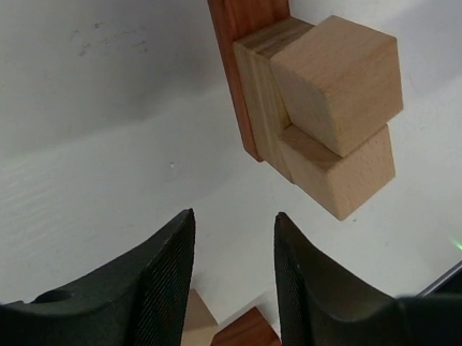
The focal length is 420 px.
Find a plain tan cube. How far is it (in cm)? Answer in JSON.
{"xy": [337, 74], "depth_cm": 12.4}
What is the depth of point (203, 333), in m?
0.23
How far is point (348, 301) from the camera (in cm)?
7.1
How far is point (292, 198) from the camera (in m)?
0.26
